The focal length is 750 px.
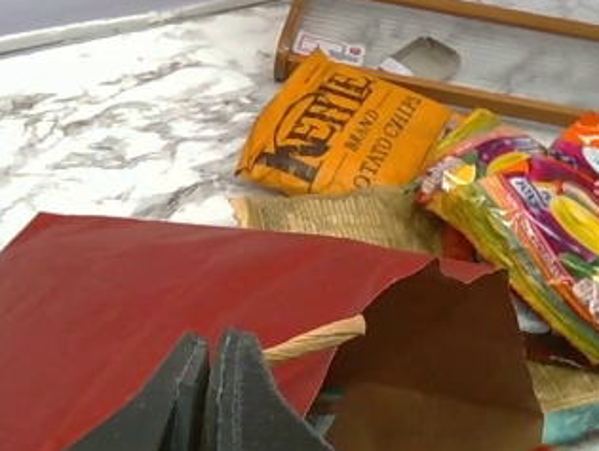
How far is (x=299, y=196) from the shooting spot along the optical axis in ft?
1.747

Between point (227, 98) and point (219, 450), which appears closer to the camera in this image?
point (219, 450)

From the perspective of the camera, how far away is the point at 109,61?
70.1cm

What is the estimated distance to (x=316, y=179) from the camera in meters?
0.569

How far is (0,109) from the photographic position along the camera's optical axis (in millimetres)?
630

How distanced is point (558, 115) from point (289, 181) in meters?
0.272

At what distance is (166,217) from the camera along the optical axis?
56.1 centimetres

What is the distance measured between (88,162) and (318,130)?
18.7 cm

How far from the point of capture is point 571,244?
18.03 inches

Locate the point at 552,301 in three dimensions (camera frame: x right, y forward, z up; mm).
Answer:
(150, 452, -46)

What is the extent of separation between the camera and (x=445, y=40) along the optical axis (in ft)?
2.609

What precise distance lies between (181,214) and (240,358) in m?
0.454

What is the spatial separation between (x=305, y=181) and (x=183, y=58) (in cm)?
22.8

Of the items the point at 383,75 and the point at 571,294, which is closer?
the point at 571,294

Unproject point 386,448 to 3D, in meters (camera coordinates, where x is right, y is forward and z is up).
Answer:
(0.044, 0.376, -0.112)

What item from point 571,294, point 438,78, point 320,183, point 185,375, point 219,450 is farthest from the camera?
point 438,78

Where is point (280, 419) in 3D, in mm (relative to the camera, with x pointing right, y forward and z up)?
(-3, 96, -25)

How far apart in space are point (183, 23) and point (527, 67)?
13.92 inches

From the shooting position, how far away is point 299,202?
1.720 feet

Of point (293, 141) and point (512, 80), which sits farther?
point (512, 80)

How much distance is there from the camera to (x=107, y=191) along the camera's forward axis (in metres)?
0.575

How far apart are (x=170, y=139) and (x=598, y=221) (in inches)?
13.42

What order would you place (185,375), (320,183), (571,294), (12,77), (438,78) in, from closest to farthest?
1. (185,375)
2. (571,294)
3. (320,183)
4. (12,77)
5. (438,78)
